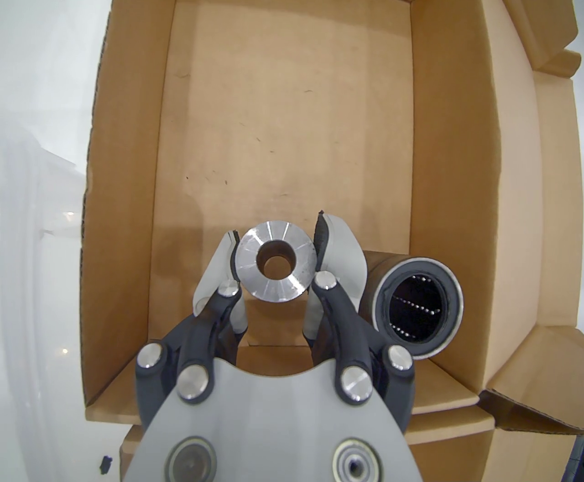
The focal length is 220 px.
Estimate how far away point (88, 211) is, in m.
0.094
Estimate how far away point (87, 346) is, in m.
0.094
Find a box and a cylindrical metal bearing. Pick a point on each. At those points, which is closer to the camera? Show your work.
Box: at (414, 123), depth ≈ 17.8 cm
Cylindrical metal bearing: at (250, 258), depth ≈ 11.1 cm
Comparison: 11.1 < 17.8
Answer: cylindrical metal bearing
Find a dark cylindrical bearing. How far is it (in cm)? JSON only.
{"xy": [412, 298], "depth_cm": 11.7}
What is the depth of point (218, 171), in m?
0.162
